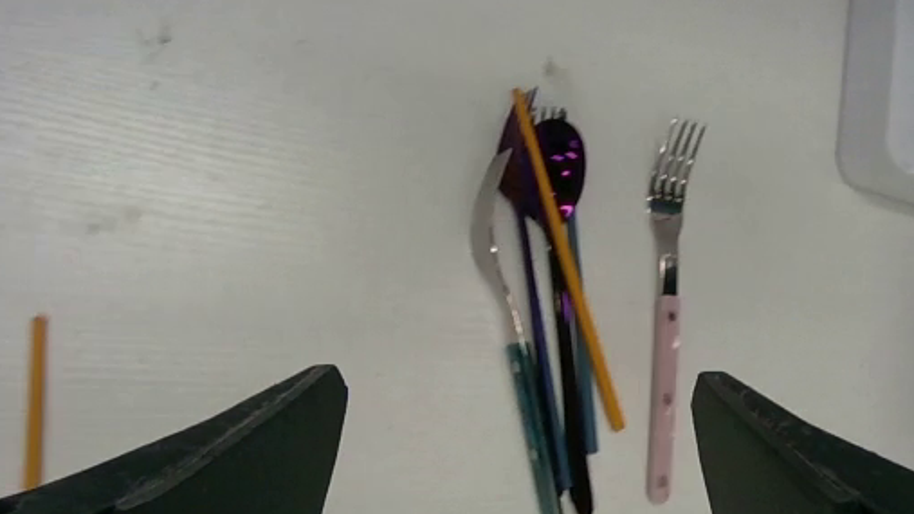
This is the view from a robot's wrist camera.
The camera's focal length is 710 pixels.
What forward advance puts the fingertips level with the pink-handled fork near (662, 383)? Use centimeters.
about 13.3 cm
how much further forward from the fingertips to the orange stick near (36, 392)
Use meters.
about 0.072 m
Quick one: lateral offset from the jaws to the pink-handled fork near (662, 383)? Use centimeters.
right 6.9 cm
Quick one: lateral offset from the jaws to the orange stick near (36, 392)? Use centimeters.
left 20.6 cm
